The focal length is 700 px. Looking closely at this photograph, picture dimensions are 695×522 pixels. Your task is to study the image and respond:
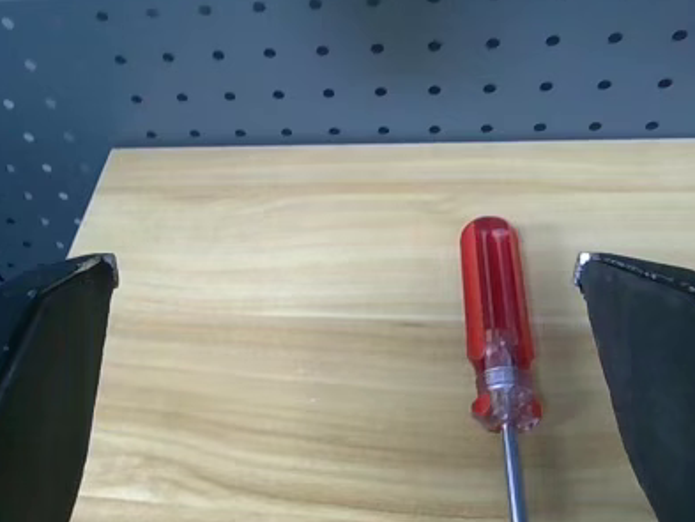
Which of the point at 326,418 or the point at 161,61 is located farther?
the point at 161,61

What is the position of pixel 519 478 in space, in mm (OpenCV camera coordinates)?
(55, 70, 234)

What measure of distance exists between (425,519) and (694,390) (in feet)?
0.564

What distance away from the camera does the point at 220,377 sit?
279 millimetres

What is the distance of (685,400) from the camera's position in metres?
0.083

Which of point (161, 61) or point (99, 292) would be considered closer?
point (99, 292)

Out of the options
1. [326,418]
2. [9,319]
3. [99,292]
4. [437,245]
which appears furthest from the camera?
[437,245]

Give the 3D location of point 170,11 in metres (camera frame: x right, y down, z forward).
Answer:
(-0.079, -0.111, 0.298)

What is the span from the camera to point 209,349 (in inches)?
11.34

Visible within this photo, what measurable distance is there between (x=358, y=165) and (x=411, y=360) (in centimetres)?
10.9

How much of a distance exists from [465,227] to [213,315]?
0.116 m

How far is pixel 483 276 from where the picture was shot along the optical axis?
27.3 cm

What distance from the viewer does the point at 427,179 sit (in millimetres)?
328

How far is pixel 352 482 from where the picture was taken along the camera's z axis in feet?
0.813

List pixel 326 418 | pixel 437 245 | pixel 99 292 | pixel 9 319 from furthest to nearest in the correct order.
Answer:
pixel 437 245 → pixel 326 418 → pixel 99 292 → pixel 9 319

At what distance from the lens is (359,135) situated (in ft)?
1.137

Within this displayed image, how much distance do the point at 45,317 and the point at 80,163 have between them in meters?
0.347

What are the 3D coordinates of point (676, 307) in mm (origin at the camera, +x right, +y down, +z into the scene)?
(38, 5, 85)

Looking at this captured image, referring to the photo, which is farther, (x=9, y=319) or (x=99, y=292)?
(x=99, y=292)

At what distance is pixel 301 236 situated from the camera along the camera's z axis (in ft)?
1.043

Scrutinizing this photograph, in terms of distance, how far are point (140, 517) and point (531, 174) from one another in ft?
0.716

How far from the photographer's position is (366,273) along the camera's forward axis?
0.301 metres

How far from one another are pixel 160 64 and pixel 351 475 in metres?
0.207
